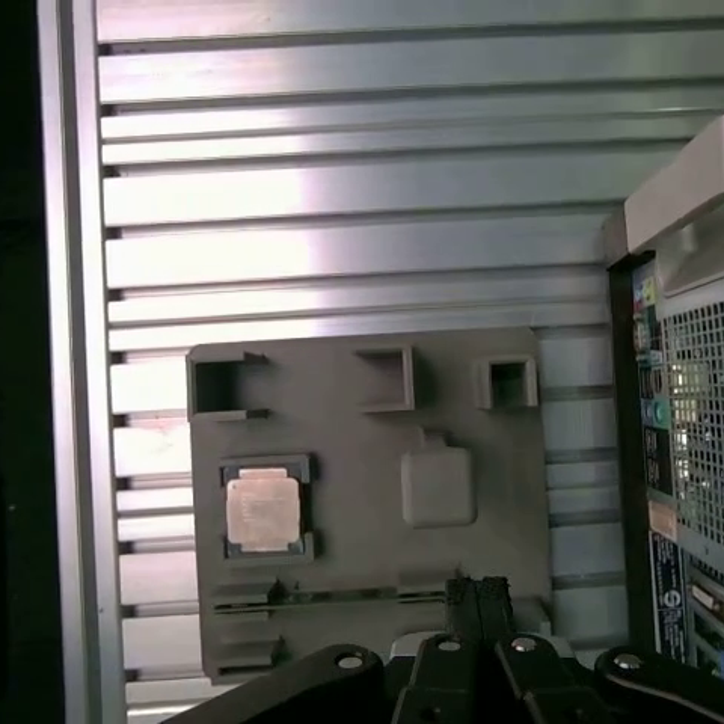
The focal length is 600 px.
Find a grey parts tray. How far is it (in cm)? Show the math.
Location: (368, 468)
Edge pixels: (194, 513), (545, 493)
Size in the image = √((545 - 194)² + (513 - 493)²) = 352 px
Actual size ≈ 21.8 cm
Depth = focal length × actual size / size in the image = 600 × 21.8 / 352 = 37.2 cm
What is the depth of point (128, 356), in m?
0.379
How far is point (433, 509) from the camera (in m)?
0.232
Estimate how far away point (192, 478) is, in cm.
37.2
